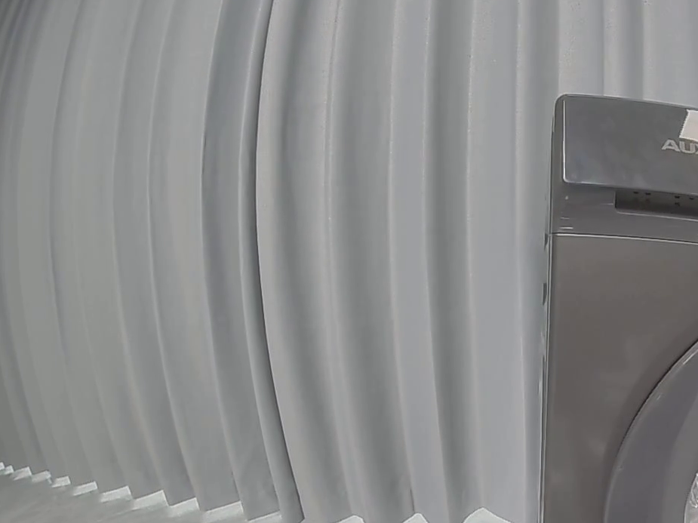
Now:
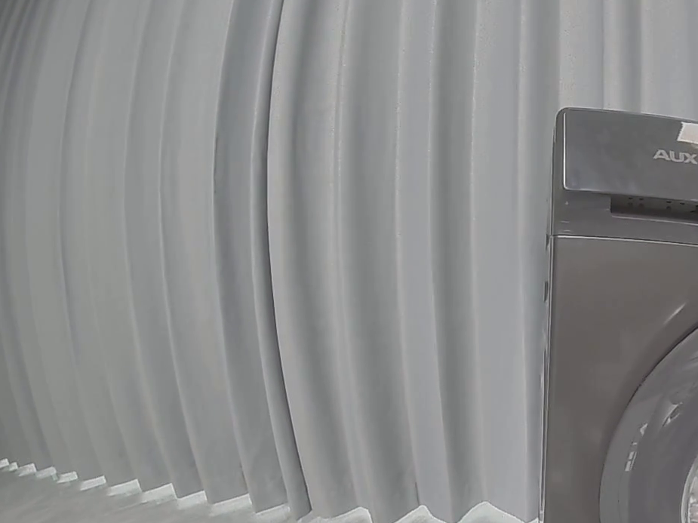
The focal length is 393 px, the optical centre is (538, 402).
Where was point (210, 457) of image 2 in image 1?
[201, 464]
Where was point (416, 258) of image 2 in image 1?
[410, 259]
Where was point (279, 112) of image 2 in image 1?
[268, 109]
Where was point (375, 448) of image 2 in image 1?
[368, 456]
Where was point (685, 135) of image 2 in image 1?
[690, 126]
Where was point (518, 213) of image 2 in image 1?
[515, 212]
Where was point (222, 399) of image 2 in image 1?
[212, 405]
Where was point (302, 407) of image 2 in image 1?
[293, 414]
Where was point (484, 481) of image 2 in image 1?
[481, 488]
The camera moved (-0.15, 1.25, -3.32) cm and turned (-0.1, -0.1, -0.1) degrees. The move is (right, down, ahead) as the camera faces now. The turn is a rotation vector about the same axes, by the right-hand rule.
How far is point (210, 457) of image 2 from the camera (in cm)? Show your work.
In image 1: (201, 464)
Lens distortion: too large to triangulate
Depth ≈ 96.9 cm
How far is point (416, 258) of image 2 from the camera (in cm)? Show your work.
In image 1: (410, 259)
Lens distortion: too large to triangulate
Depth ≈ 83.3 cm
